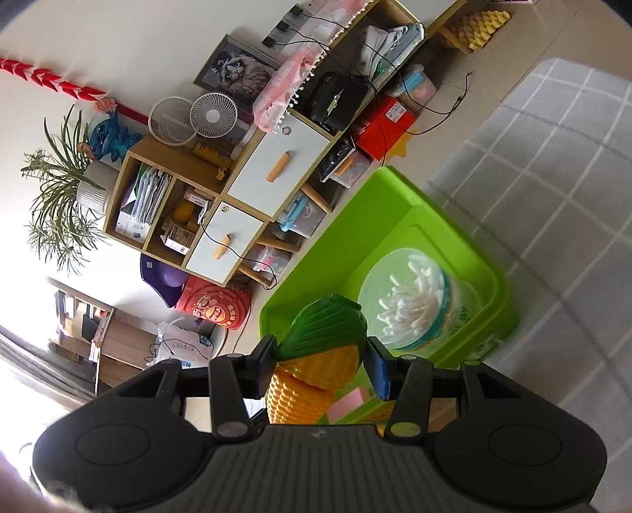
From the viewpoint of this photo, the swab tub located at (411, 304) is 17.6 cm away.
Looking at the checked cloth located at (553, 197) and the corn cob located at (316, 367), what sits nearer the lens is the corn cob.
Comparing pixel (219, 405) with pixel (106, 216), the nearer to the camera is pixel (219, 405).
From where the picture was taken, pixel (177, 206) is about 113.5 cm away.
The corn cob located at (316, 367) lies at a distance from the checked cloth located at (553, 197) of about 22.7 cm.
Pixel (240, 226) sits 107.6 cm from the camera.
